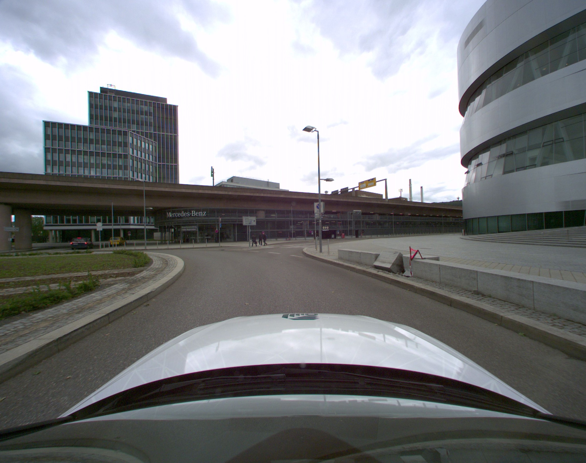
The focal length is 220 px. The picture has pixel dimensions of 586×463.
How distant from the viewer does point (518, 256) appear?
9.98m

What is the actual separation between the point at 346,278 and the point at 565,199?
50.1 m

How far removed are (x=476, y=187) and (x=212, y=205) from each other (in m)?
58.6

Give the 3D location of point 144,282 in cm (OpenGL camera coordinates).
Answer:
(-442, -150, -633)

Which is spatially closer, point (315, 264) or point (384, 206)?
point (315, 264)

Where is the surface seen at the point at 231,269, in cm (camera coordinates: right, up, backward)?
(-278, -163, -929)

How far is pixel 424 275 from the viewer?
628cm

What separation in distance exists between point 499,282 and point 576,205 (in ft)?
163

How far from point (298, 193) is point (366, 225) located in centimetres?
3385

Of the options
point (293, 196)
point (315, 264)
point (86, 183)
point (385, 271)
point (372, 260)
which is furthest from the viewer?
point (293, 196)

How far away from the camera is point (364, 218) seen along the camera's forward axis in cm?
7751

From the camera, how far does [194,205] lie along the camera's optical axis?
4760 centimetres

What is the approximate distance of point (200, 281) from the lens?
6.98 m

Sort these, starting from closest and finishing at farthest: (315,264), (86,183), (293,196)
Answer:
(315,264), (86,183), (293,196)

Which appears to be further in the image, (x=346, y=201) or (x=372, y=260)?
(x=346, y=201)

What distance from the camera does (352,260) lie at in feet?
33.5

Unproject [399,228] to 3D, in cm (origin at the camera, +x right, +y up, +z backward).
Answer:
(3284, 45, -7030)

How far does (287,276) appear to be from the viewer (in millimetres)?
7688

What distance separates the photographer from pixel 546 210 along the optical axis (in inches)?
1448

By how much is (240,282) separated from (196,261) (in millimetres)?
6479

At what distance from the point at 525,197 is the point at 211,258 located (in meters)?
53.0

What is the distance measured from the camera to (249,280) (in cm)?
713

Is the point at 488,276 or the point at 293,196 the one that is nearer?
the point at 488,276
